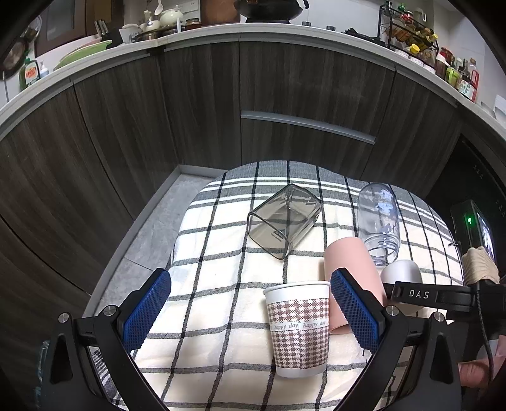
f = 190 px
Looking at the houndstooth paper cup and the smoky square container, the camera sits closer to the houndstooth paper cup.
In reality, the smoky square container is 4.1 inches wide.
